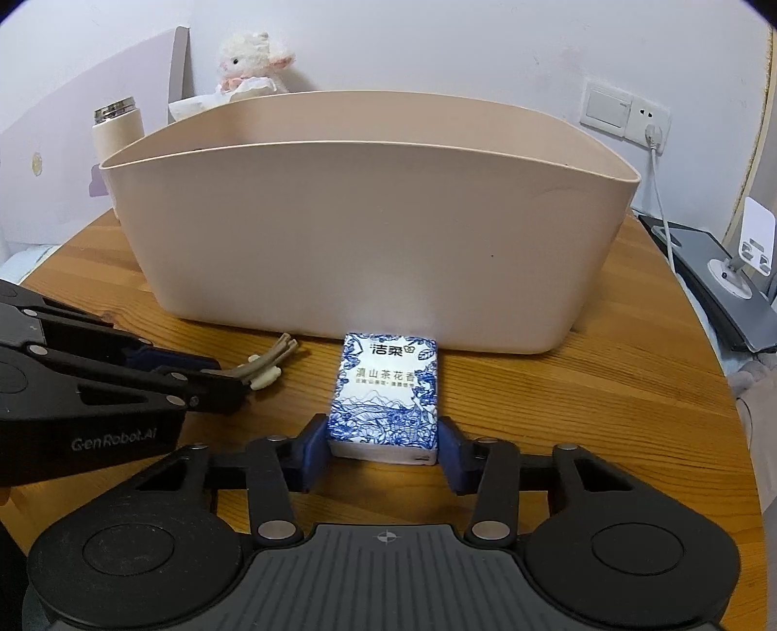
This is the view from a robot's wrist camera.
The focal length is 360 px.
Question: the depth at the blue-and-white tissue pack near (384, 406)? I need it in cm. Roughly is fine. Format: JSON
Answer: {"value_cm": 14}

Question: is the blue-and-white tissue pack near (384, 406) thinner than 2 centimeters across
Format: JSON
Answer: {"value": false}

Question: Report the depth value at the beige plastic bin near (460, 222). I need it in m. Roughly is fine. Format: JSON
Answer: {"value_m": 0.14}

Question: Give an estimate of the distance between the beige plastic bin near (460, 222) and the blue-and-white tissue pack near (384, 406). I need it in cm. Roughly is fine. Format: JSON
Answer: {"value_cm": 8}

